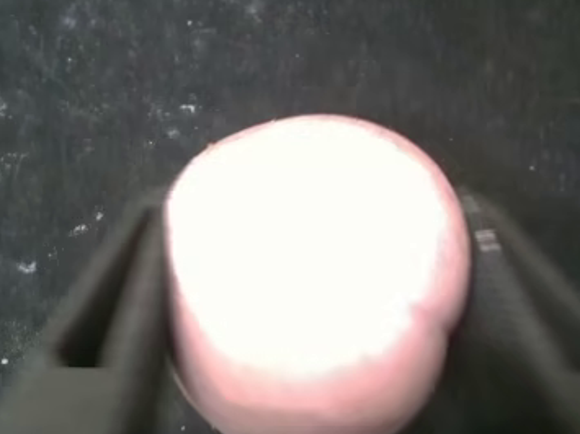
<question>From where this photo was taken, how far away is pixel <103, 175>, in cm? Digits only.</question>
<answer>14.0</answer>
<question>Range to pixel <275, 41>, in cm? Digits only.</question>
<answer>13.9</answer>
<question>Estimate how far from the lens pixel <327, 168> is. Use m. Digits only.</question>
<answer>0.099</answer>
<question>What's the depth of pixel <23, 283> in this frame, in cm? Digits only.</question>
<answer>14.0</answer>
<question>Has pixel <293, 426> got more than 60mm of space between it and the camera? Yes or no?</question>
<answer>Yes</answer>
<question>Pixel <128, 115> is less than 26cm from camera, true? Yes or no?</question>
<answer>Yes</answer>
